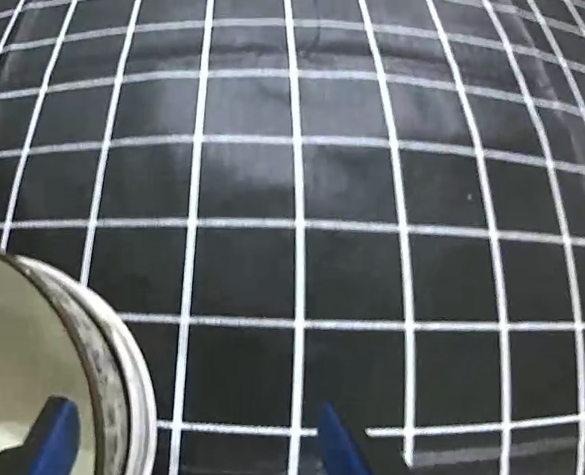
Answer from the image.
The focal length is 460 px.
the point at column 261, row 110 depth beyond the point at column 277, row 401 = 6 cm
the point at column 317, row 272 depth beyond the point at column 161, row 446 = 3 cm
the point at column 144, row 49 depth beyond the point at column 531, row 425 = 7 cm
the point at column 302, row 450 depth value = 18 cm
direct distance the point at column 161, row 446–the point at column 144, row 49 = 23 cm
